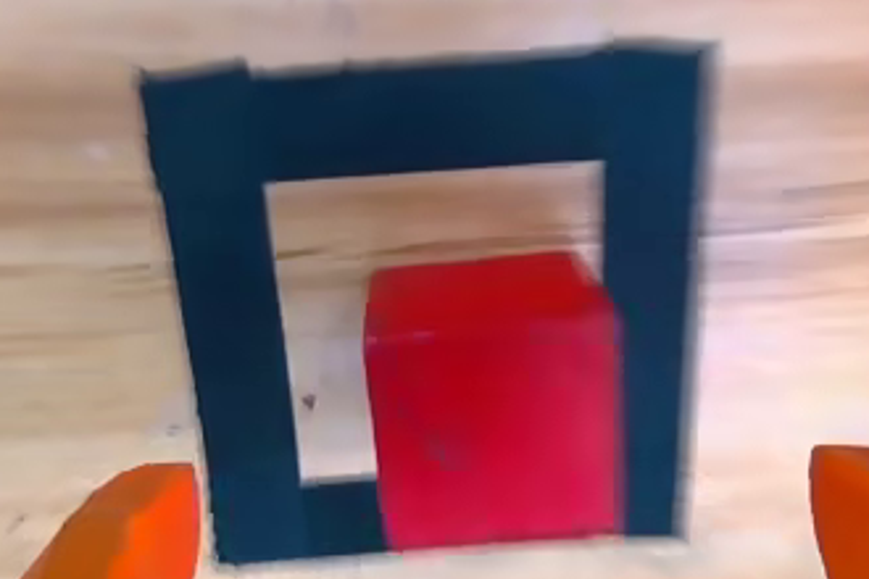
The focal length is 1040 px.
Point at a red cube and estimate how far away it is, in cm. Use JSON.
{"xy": [496, 432], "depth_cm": 16.9}
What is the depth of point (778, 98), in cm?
18.7
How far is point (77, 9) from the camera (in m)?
0.178
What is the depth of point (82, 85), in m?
0.183
